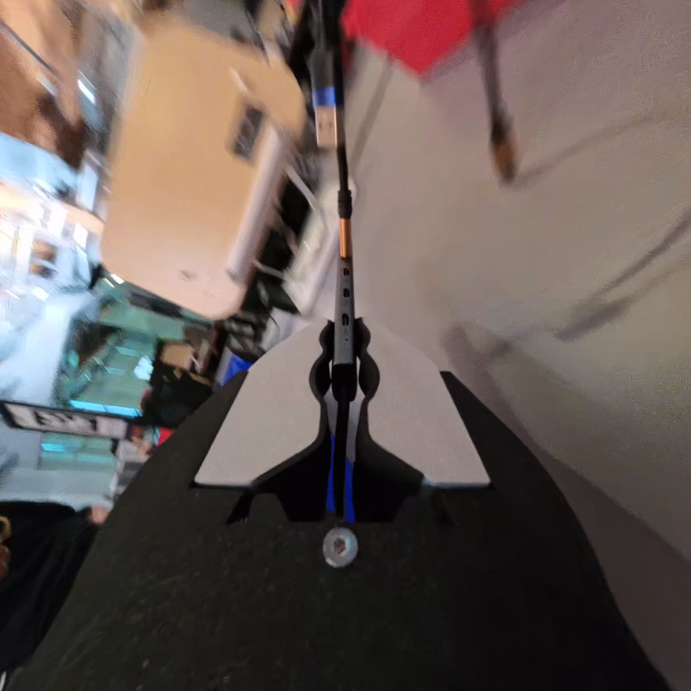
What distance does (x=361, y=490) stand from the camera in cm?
21.3

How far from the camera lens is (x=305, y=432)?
0.07 m

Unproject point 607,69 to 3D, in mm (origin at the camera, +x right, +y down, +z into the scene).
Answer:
(147, -155, 163)

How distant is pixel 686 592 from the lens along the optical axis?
9.7cm

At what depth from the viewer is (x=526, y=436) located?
15.1 cm

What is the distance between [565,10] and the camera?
198 mm

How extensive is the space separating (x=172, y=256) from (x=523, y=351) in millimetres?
459

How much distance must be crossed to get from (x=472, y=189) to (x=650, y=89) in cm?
10.2

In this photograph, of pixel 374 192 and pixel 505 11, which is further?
pixel 374 192

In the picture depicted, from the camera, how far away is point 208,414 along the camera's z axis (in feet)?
0.26

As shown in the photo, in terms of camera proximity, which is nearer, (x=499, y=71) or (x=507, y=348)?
(x=507, y=348)

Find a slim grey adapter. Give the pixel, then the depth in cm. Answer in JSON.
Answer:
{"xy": [344, 299], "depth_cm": 13.1}

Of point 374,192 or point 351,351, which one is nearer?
point 351,351

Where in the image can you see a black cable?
(341, 157)

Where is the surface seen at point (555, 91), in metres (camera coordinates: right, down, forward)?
(0.137, -0.165, 0.189)

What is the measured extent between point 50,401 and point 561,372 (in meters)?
6.53

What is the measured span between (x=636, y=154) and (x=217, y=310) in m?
0.44

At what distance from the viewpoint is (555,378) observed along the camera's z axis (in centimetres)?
14.6

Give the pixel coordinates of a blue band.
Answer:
(325,97)

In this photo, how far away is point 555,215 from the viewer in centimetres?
16.8
